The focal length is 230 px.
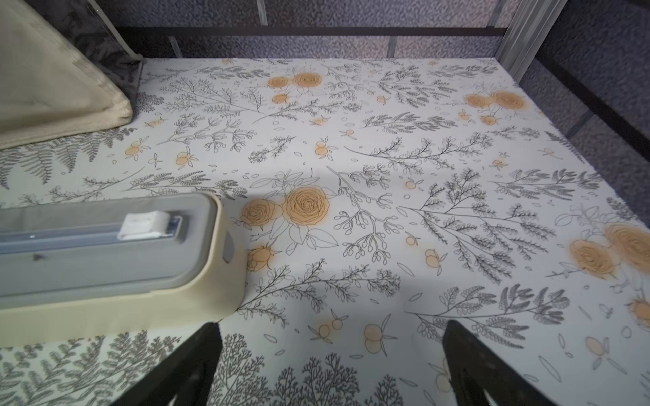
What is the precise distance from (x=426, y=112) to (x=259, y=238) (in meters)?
0.24

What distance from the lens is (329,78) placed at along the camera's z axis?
32.3cm

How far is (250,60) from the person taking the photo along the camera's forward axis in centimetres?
35.5

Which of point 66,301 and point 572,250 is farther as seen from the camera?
point 572,250

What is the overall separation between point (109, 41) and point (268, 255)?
14.15 inches

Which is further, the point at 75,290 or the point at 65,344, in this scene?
the point at 65,344

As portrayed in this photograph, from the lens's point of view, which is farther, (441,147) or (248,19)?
(248,19)

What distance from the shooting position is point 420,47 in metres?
0.39

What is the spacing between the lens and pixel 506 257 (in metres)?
0.17

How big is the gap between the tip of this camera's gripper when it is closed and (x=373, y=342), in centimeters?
5.9

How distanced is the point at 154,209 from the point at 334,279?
11.6cm

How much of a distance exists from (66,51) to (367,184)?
0.31m

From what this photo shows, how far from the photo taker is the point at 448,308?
15.1 cm

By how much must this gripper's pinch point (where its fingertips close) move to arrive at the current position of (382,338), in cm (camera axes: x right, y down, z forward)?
(3.3, 2.7, 4.6)

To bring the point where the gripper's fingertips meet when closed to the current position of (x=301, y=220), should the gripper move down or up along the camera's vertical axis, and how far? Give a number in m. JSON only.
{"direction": "up", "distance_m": 0.038}

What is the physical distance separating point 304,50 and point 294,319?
39.5 cm

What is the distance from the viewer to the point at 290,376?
13.0 centimetres

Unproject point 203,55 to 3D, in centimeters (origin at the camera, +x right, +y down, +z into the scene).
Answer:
(-21.2, -23.8, 38.7)

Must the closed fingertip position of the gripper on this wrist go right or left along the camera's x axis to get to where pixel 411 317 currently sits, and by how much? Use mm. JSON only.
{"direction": "right", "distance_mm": 54}

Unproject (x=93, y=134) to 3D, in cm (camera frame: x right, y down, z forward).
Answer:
(-26.0, -7.3, 25.1)

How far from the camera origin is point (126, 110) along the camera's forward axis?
0.858 ft

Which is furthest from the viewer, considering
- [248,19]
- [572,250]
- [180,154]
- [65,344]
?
[248,19]

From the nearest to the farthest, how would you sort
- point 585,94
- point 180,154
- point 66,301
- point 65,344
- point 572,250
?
1. point 66,301
2. point 65,344
3. point 572,250
4. point 180,154
5. point 585,94

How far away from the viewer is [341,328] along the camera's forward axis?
0.14m

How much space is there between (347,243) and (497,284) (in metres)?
0.11

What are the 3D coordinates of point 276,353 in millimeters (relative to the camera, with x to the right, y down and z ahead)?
(-31, 83, 136)

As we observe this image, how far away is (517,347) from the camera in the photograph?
13.9 cm
